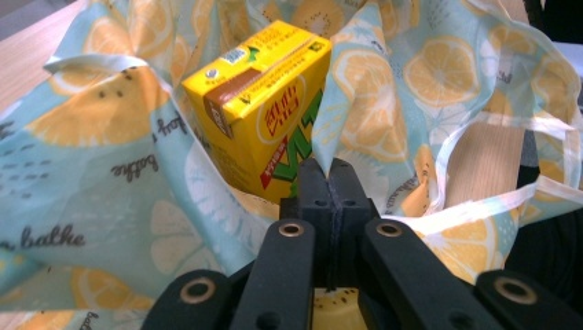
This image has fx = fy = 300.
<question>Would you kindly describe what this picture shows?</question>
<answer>A black gripper reaches toward an open light blue bag with a citrus print, with a yellow carton inside it, on a wooden surface.</answer>
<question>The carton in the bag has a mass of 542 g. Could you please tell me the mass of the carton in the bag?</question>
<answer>542 g</answer>
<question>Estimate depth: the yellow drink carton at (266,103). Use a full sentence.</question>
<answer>The photo places the yellow drink carton at (266,103) at a depth of 12.2 cm.</answer>
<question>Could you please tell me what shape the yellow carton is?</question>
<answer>The yellow carton is a rectangular box.</answer>
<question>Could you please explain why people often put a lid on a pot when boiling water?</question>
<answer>A lid traps heat, so the water boils faster and uses less energy.</answer>
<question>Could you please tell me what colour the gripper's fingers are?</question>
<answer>Black</answer>
